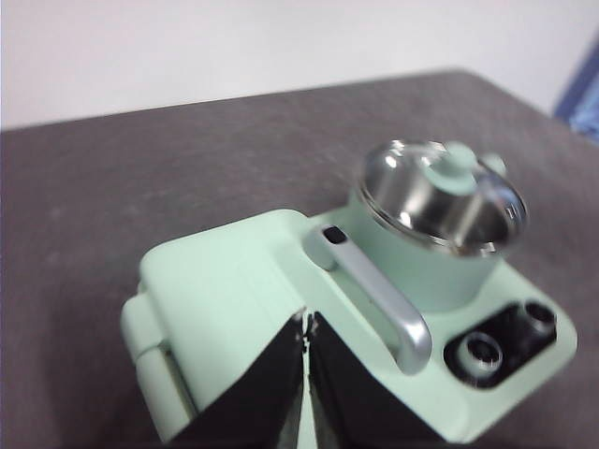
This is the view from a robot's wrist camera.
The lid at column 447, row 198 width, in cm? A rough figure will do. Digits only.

15

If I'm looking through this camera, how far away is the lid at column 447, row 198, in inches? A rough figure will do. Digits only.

15

